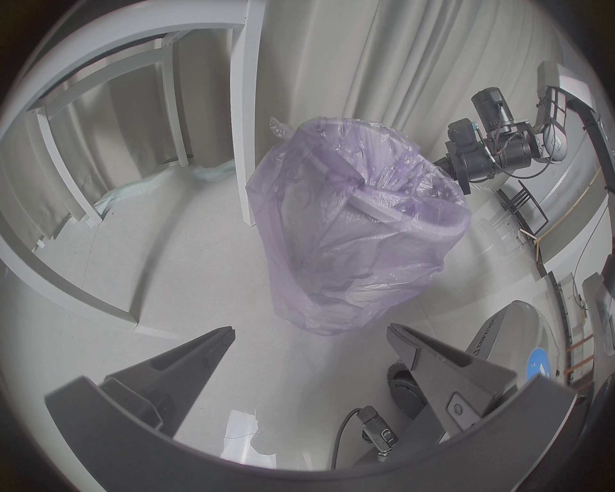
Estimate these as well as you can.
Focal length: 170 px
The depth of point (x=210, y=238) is 34 centimetres.
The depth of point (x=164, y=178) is 42 centimetres.
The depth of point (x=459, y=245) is 53 centimetres.
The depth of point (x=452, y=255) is 49 centimetres.
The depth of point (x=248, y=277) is 31 centimetres.
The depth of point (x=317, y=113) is 35 centimetres.
